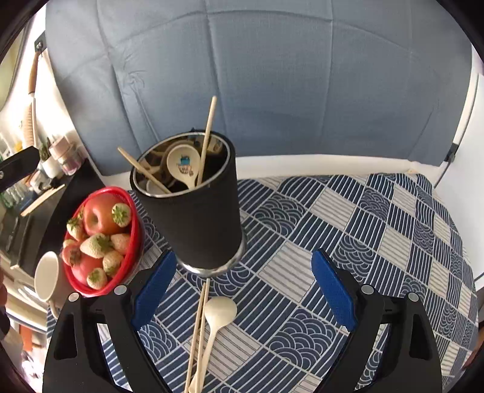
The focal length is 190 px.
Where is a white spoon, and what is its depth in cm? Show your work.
Pixel: (184, 157)
Endpoints: (178, 180), (188, 144)
Span in the image = √((188 - 178)² + (180 - 144)²) = 37 px
Physical span ≈ 4.5 cm
Distance from the camera = focal length × physical span / span in the image = 190 × 4.5 / 37 = 23.1 cm
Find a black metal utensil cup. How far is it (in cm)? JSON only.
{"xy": [199, 220], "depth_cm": 16.1}
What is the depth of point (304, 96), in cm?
29.2
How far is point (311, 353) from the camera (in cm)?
16.6
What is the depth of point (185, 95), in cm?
28.7
